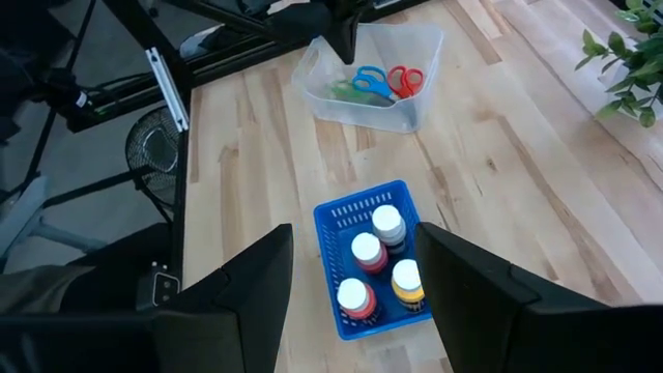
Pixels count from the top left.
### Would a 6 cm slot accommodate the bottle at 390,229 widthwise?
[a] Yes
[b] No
a

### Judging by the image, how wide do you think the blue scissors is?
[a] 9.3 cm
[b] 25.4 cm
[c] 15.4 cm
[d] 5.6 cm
d

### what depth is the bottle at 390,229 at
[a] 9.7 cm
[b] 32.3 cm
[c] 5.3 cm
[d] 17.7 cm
b

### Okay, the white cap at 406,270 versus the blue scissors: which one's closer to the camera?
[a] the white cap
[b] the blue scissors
a

